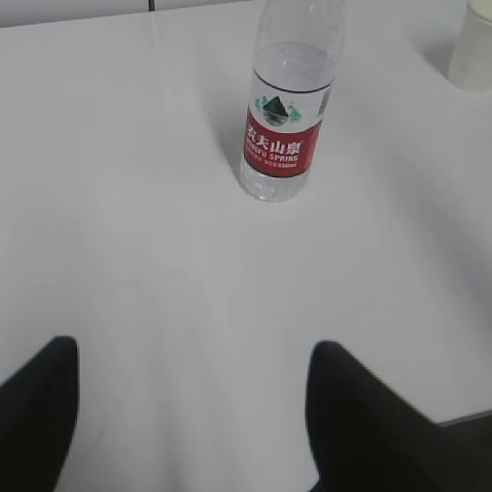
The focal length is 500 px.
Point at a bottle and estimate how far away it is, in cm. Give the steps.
Location: (298, 48)
Endpoints: (251, 91), (326, 104)
Size in pixels = sqrt((326 - 251)**2 + (104 - 91)**2) = 76 px
Actual size ~ 5.5 cm
Depth = focal length * actual size / size in pixels = 500 * 5.5 / 76 = 36.2 cm
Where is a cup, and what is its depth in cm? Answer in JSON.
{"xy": [486, 48], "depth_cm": 51.4}
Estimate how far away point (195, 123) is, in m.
0.52
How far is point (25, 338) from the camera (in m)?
0.37
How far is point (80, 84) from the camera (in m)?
0.56
